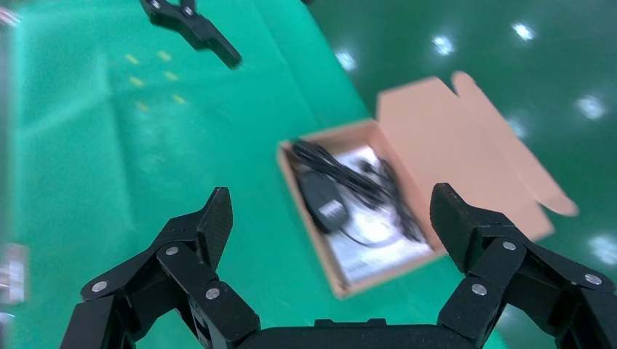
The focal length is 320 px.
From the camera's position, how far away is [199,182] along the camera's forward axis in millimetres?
514

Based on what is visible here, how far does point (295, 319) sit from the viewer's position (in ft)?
1.400

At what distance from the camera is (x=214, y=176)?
0.520 metres

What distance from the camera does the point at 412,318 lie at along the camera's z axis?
429mm

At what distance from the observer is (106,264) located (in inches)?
17.66

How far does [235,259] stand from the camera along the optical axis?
45.9cm

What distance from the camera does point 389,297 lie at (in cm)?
44.0
